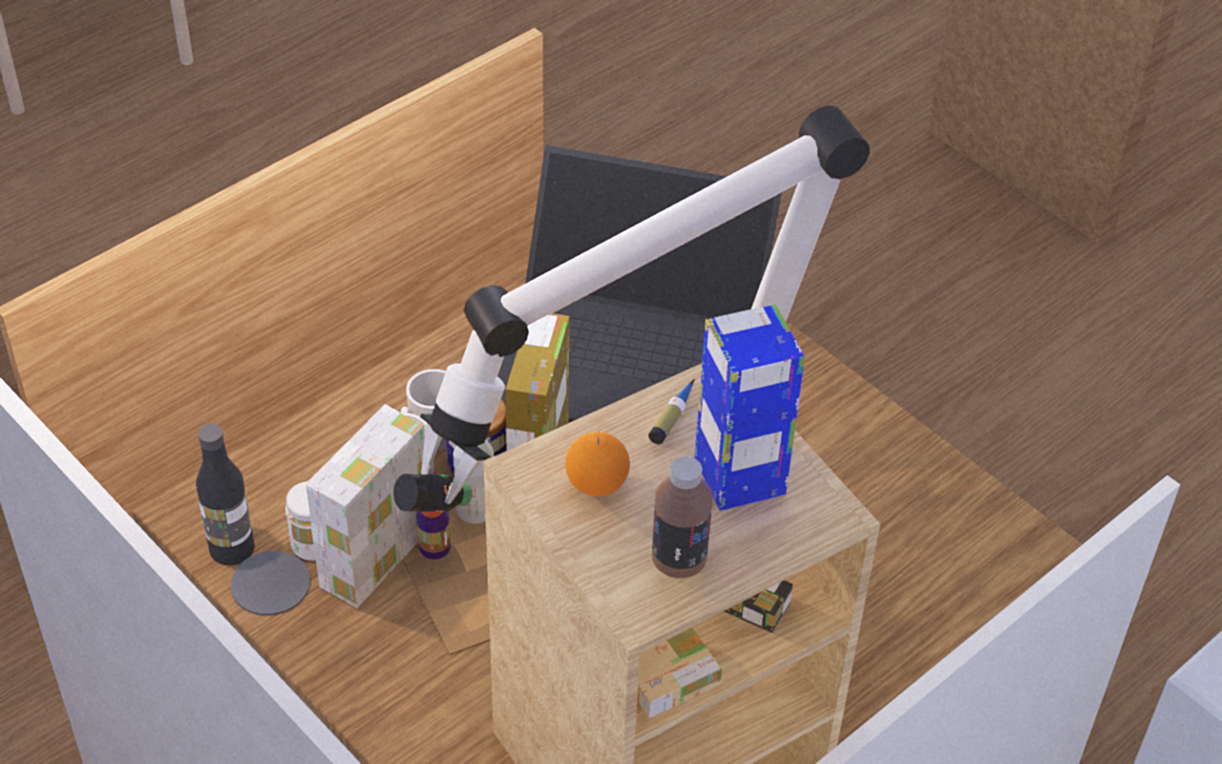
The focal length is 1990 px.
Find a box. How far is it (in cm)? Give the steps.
Position in the image: (747, 406)
Edges: (699, 403), (797, 411)
Size in the image = sqrt((797 - 699)**2 + (411 - 403)**2) = 98 px
True size ~ 10.3 cm
Distance = focal length * true size / size in the image = 1990 * 10.3 / 98 = 209.2 cm
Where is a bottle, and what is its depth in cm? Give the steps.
Position in the image: (682, 520)
Edges: (653, 515), (711, 519)
Size in the image = sqrt((711 - 653)**2 + (519 - 515)**2) = 58 px
True size ~ 5.5 cm
Distance = focal length * true size / size in the image = 1990 * 5.5 / 58 = 188.7 cm
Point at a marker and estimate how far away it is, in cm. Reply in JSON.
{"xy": [670, 415], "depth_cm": 210.8}
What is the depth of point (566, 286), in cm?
229.5
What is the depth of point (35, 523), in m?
2.42
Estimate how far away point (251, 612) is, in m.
2.57
